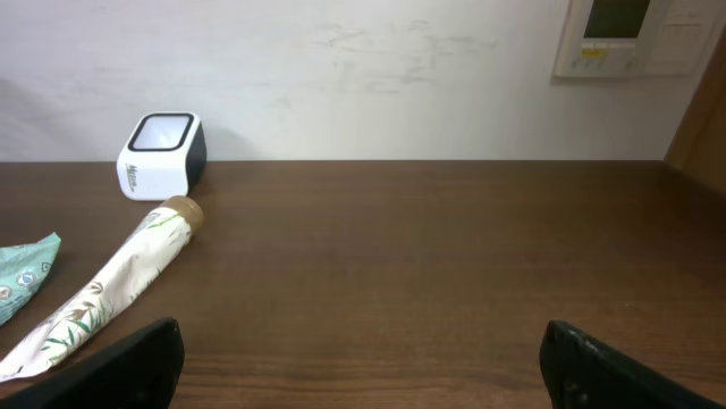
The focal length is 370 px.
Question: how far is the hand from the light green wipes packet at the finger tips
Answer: 0.387 m

